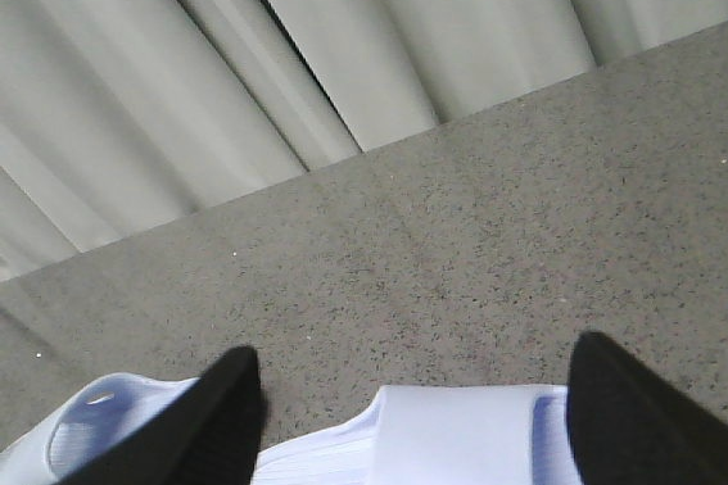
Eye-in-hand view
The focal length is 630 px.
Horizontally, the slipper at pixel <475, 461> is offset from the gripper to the right.
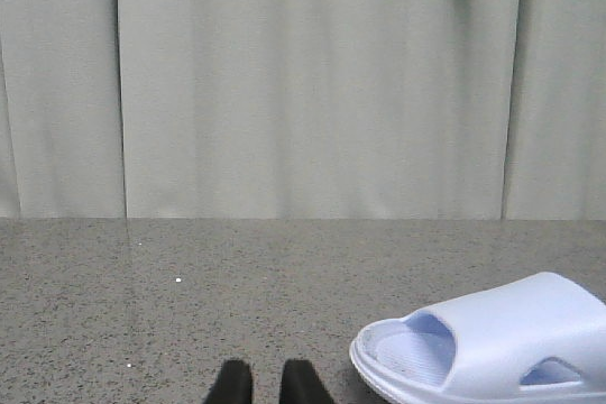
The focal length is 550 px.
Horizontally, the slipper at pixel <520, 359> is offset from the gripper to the right.
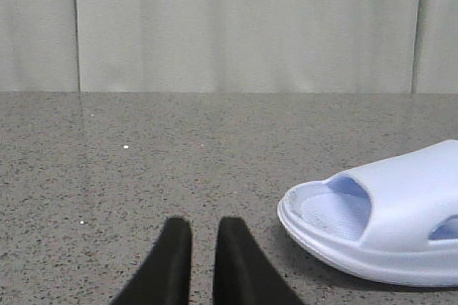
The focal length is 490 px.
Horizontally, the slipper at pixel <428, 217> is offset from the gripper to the right.
